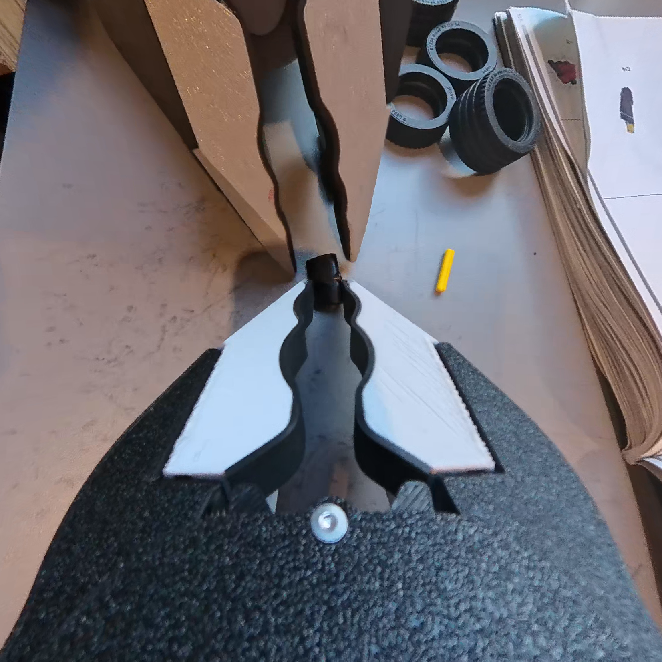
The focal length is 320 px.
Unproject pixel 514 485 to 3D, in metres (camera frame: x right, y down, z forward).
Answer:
(0.035, 0.029, 0.063)

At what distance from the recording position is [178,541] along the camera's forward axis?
0.051 m

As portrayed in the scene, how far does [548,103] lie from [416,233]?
0.335ft

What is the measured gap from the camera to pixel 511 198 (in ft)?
0.579

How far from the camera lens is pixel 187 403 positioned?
0.078 m

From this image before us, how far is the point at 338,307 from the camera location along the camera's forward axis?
156 millimetres

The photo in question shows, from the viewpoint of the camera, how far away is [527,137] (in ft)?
0.517

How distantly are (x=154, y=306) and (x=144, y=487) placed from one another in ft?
0.345

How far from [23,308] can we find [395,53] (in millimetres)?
181

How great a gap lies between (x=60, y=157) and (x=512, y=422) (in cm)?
21.8

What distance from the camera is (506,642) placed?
0.138ft

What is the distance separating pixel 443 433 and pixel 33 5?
286 mm

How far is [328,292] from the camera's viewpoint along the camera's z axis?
0.488ft

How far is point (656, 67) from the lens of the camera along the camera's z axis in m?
0.190

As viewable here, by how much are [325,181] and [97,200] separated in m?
0.111

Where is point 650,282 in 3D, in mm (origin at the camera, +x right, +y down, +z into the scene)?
(141, -22, 141)

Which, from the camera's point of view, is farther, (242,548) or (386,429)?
(386,429)

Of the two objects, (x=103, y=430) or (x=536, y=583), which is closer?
(x=536, y=583)

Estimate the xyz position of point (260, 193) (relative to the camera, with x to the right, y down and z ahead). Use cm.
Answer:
(-2.7, -5.3, 12.0)

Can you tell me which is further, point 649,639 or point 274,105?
point 274,105

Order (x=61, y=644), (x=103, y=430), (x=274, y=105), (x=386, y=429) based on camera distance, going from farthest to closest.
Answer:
(x=274, y=105)
(x=103, y=430)
(x=386, y=429)
(x=61, y=644)

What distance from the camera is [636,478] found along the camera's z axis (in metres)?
0.156

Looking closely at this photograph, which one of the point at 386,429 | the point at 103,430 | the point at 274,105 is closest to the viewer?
the point at 386,429
